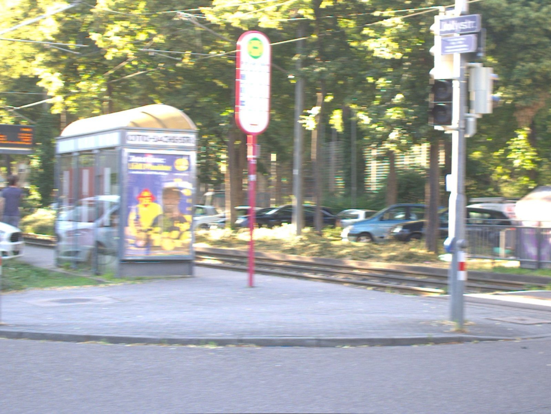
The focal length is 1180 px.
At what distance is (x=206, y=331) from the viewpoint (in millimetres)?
12729

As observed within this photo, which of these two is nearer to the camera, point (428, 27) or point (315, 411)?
point (315, 411)

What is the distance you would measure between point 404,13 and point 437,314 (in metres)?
14.9

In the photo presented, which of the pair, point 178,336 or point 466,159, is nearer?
point 178,336

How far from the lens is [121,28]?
123 ft

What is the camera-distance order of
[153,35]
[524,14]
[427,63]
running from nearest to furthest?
[524,14], [427,63], [153,35]

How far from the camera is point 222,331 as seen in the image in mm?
12709

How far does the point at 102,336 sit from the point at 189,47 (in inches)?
1006

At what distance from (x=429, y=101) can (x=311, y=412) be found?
22.7 meters

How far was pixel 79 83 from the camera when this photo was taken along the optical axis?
157ft

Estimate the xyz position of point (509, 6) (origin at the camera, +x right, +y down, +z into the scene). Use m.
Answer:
(5.12, -4.34, 25.78)

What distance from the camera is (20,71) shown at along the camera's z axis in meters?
54.7

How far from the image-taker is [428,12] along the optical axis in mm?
27356

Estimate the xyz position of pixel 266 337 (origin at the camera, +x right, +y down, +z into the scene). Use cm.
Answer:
(-9, 132, 1209)

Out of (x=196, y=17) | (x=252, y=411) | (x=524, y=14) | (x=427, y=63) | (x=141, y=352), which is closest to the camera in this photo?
(x=252, y=411)

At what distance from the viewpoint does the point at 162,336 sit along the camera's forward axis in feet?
39.7

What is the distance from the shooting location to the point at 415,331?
42.3 ft

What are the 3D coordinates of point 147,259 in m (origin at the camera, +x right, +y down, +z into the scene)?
(-2.18, 0.89, 20.03)

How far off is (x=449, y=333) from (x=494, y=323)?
1.66 metres

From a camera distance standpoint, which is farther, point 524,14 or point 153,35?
point 153,35

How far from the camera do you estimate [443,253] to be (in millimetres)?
29345

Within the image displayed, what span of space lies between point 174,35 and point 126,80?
11821 millimetres

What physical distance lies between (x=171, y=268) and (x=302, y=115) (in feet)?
66.5
